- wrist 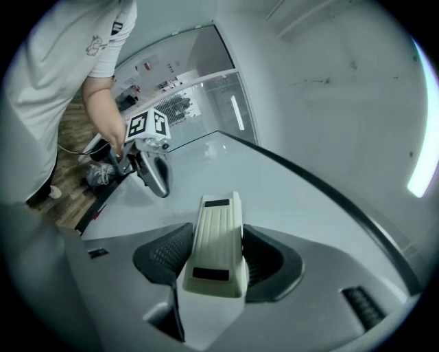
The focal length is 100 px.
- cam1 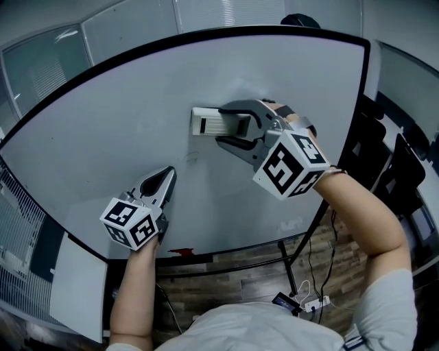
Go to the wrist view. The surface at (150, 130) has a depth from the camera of 177 millimeters.
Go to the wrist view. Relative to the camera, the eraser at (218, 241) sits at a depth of 87 millimeters.
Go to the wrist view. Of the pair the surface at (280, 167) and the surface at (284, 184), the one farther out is the surface at (280, 167).
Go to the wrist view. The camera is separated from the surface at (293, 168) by 178 millimeters.
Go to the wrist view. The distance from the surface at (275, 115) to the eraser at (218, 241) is 1969 millimeters.
